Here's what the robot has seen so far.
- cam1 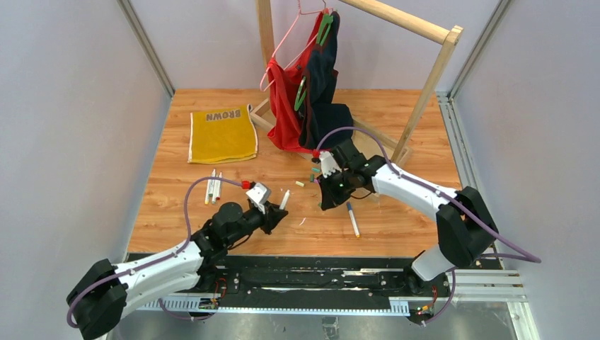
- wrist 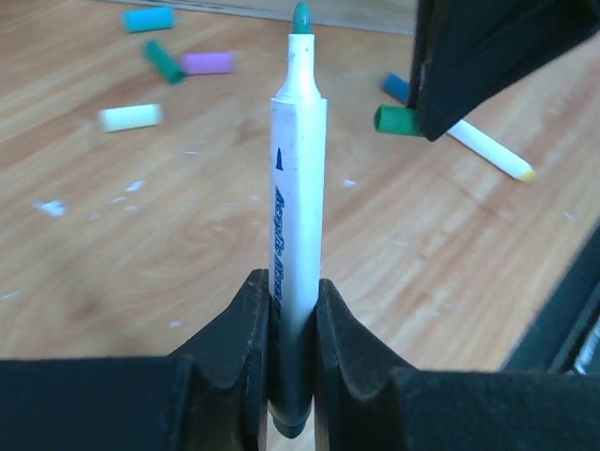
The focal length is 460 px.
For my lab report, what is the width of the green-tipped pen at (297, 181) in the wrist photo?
Around 12 millimeters
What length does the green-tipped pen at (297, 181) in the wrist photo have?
Around 106 millimeters
